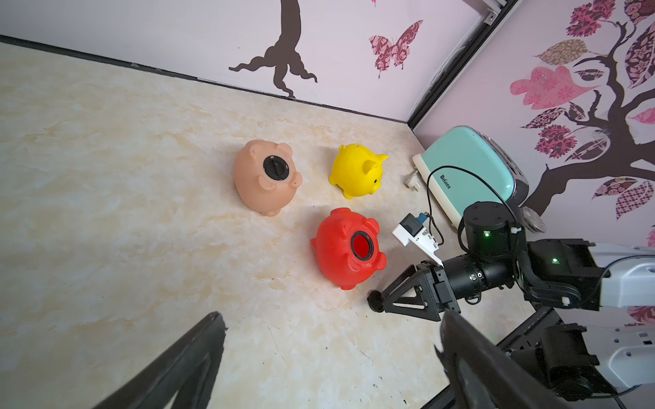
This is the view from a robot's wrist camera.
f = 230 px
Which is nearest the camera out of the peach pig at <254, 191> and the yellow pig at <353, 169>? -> The peach pig is closer.
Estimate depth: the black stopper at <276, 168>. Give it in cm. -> It's 36.8 cm away.
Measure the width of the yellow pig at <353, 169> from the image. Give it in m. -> It's about 0.109 m across.
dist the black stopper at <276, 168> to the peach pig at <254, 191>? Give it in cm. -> Roughly 4.8 cm in a straight line.
